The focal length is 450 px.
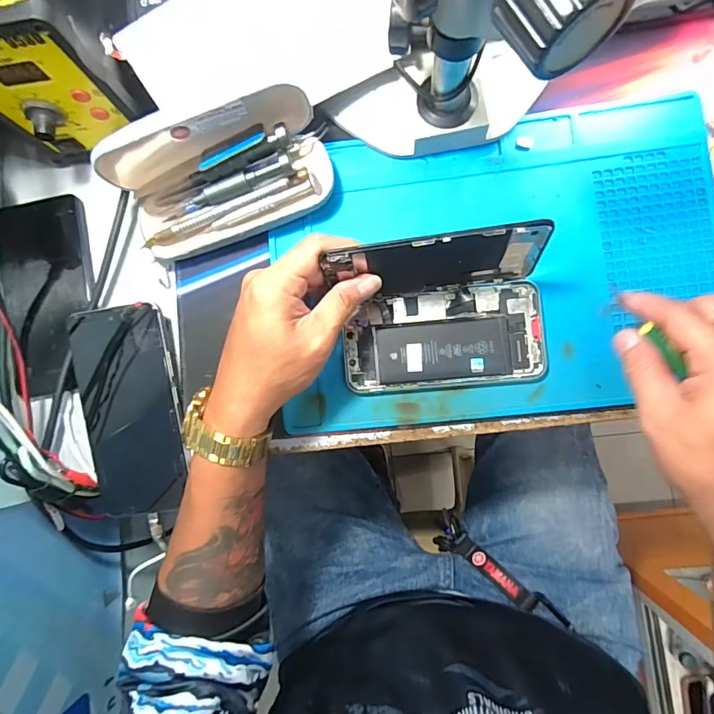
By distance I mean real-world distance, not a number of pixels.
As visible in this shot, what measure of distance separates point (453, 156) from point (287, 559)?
0.459 m

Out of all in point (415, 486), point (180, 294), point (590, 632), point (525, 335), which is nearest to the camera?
point (525, 335)

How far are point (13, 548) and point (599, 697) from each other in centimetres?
45.8

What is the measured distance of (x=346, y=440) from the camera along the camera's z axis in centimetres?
35.5

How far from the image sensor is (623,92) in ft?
1.123

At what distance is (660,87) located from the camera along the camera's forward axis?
0.344 metres

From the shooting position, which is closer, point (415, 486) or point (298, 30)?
point (298, 30)

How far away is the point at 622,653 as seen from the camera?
0.454 meters

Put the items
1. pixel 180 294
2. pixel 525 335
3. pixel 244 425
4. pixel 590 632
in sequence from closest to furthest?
pixel 244 425 < pixel 525 335 < pixel 180 294 < pixel 590 632

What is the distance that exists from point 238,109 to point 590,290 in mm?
297

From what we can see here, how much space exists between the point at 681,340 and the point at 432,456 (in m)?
0.830

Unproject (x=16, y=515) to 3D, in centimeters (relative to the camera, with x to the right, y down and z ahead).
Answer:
(-27.8, 13.0, 36.7)

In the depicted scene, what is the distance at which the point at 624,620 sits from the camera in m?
0.461

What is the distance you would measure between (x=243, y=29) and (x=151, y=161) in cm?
11.9

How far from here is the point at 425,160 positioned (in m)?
0.357

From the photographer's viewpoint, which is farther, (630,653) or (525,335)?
(630,653)

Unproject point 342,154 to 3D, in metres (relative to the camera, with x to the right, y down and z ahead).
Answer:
(-0.012, -0.165, 0.366)

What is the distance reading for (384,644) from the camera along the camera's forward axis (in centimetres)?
38.3

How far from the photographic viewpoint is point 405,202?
35.2 centimetres

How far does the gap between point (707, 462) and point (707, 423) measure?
0.021m

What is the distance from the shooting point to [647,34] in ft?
1.140

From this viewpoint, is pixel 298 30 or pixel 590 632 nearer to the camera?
pixel 298 30

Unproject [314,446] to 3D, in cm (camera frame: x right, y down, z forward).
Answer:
(-3.4, 7.1, 35.5)
